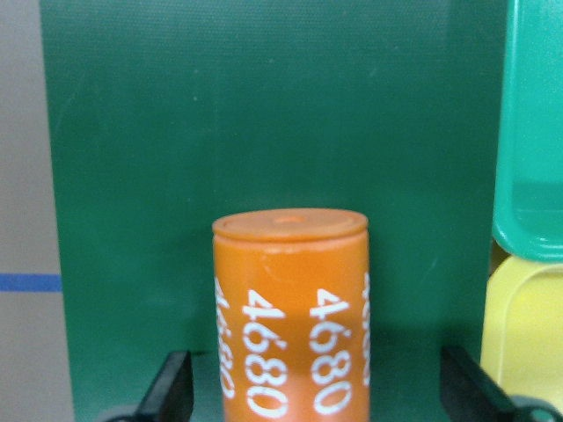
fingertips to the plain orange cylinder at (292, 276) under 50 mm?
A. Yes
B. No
B
